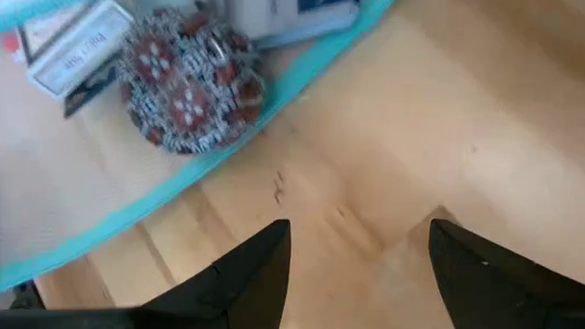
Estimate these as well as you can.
Measured across, the patterned round disc near (x=193, y=80) comes to 64 mm.
